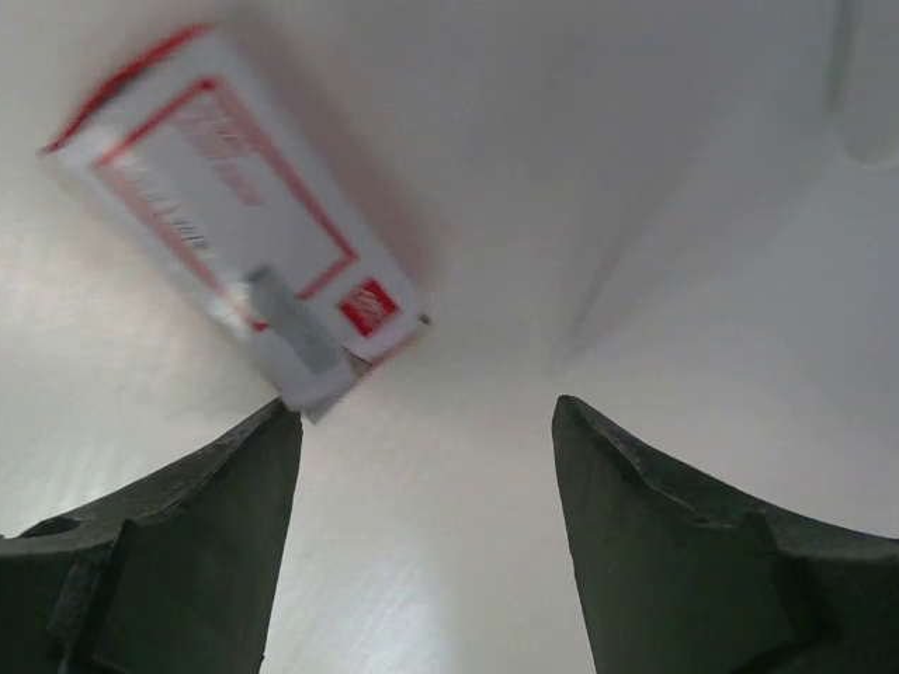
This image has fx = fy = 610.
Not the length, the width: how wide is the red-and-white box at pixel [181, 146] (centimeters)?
3.8
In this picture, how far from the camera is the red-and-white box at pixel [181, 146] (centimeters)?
11.3
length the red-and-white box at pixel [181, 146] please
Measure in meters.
0.078
